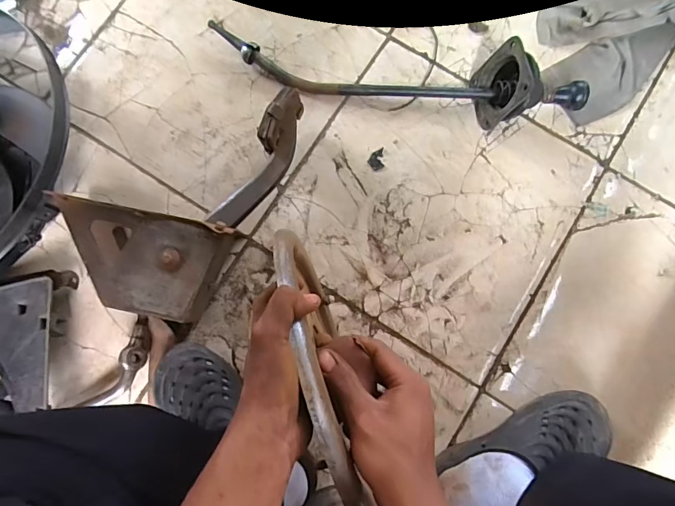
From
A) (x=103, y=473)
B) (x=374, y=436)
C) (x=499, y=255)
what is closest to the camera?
(x=374, y=436)

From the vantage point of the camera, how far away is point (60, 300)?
0.591 metres

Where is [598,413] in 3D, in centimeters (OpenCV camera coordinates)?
(33.6, 20.6, 54.2)

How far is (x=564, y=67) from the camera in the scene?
650mm

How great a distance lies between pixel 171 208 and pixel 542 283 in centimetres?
56.2

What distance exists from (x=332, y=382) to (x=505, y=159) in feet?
1.555

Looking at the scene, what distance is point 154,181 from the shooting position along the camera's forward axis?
0.632 metres

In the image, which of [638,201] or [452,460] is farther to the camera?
[638,201]

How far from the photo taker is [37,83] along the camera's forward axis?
643mm

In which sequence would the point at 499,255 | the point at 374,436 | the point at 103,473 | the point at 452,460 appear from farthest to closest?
the point at 499,255, the point at 452,460, the point at 103,473, the point at 374,436

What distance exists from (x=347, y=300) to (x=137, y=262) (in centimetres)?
29.2

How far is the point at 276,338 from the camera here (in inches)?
11.88

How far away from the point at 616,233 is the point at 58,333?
811mm

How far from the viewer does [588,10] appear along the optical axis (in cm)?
63.4

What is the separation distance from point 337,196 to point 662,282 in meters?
0.491

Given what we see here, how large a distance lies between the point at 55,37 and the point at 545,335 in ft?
2.828

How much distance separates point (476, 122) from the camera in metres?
0.649

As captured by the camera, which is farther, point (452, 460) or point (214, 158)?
point (214, 158)

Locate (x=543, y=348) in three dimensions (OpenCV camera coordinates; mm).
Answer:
(298, 138, 608)

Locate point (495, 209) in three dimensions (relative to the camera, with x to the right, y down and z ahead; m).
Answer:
(0.238, -0.065, 0.632)

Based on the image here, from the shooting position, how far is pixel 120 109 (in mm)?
642

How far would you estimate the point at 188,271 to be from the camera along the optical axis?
0.549m
